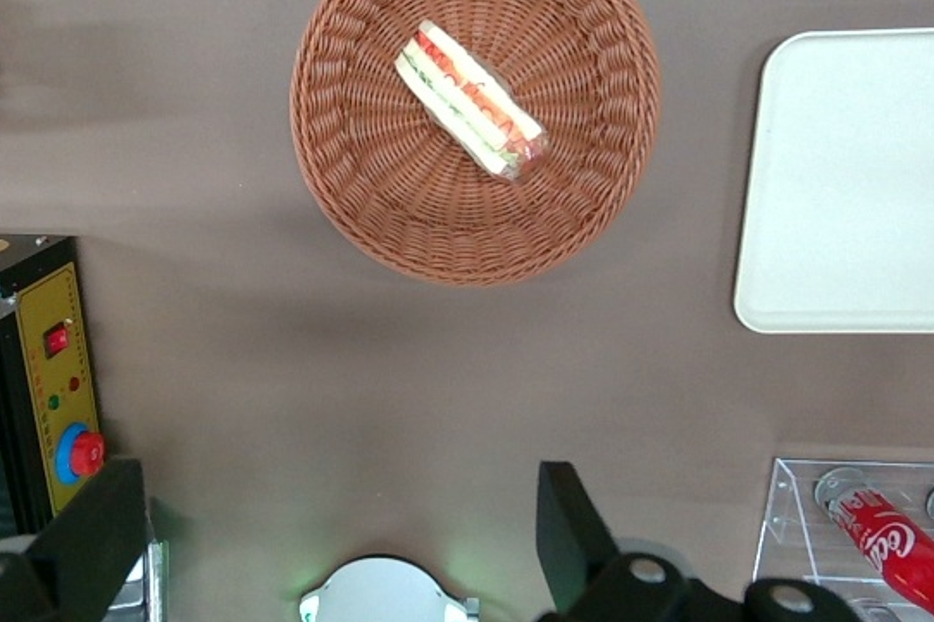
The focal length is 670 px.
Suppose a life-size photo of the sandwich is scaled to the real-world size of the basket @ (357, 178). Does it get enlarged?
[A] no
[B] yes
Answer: [B]
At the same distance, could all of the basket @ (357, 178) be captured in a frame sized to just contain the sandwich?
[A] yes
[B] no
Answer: [B]
